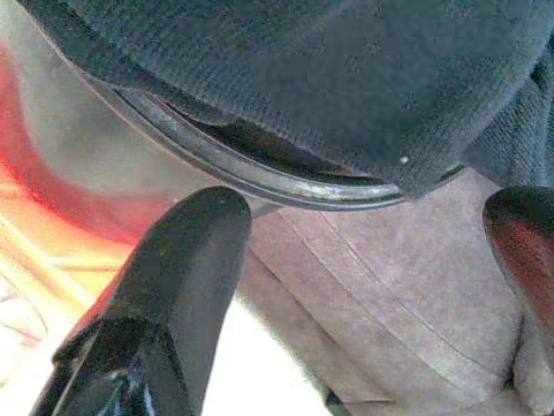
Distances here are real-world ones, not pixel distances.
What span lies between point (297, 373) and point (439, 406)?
0.241 metres

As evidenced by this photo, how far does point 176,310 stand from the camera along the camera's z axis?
6.5 centimetres

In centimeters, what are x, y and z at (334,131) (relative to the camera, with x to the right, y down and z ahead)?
(1.3, -1.8, 10.8)

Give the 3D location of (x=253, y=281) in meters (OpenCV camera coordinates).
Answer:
(-0.035, 0.115, 0.734)

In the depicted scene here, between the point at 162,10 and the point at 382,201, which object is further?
the point at 382,201

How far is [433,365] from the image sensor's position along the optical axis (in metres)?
0.642

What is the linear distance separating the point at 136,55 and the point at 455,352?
63.4cm

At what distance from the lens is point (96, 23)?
3.27 inches

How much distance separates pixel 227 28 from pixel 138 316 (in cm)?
5.5

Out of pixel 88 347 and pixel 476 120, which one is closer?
pixel 88 347

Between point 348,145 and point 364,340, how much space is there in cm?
60.5

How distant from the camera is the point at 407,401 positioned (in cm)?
71.2

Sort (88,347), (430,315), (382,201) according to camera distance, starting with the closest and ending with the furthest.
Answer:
(88,347)
(382,201)
(430,315)

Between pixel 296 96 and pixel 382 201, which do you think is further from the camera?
pixel 382 201

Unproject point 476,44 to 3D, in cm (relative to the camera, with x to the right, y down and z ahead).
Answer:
(4.7, -3.8, 10.9)

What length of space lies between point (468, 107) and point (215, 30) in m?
0.061

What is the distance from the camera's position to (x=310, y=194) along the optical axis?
0.196 meters

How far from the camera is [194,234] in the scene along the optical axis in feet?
0.260

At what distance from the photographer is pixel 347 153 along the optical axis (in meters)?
0.111

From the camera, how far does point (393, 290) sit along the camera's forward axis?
590 mm

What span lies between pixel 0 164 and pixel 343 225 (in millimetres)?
361

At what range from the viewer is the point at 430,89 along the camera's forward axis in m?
0.111

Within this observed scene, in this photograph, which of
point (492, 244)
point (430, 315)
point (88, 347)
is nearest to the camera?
point (88, 347)
